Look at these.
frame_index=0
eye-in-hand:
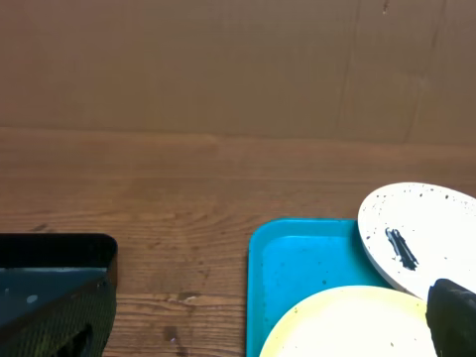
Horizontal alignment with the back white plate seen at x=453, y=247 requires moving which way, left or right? Confirmed: right.
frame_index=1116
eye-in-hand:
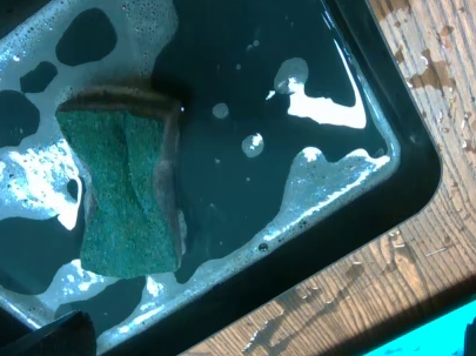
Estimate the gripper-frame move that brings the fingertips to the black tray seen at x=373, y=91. Go 5.0 cm right, 3.4 cm up and 13.7 cm forward.
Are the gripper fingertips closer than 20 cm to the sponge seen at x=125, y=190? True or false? True.
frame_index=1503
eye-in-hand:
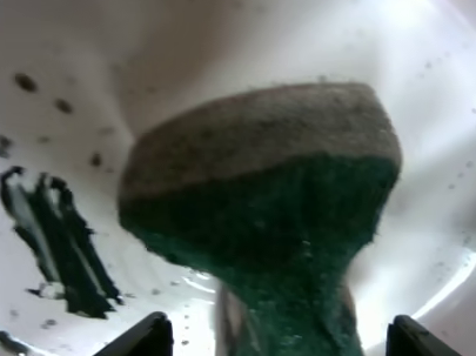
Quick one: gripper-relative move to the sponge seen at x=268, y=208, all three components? 0.1 cm left, 4.0 cm up and 1.0 cm back, gripper frame.
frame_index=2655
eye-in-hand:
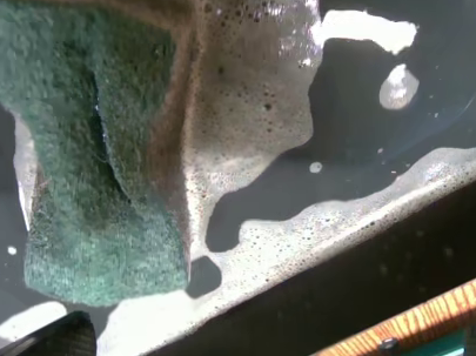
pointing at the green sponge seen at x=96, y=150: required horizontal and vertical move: 4.4 cm left and 4.2 cm up in the end effector's frame.
